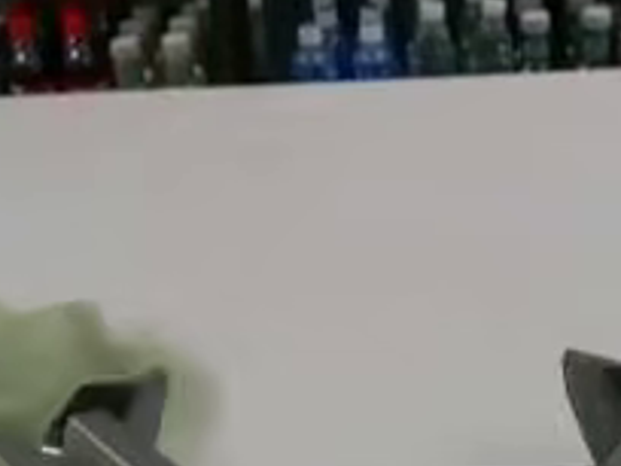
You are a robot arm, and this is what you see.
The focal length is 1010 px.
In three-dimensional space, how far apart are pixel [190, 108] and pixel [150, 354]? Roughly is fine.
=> 9 inches.
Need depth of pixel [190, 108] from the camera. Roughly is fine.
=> 24 inches.
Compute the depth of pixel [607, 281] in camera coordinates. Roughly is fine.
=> 16 inches.
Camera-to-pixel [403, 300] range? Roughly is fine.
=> 16 inches.
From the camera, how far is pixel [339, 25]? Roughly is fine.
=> 57 inches.
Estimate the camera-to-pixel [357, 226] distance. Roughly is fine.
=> 19 inches.
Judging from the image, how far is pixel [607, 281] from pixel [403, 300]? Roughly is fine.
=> 3 inches.
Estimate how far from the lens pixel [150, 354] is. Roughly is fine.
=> 16 inches.
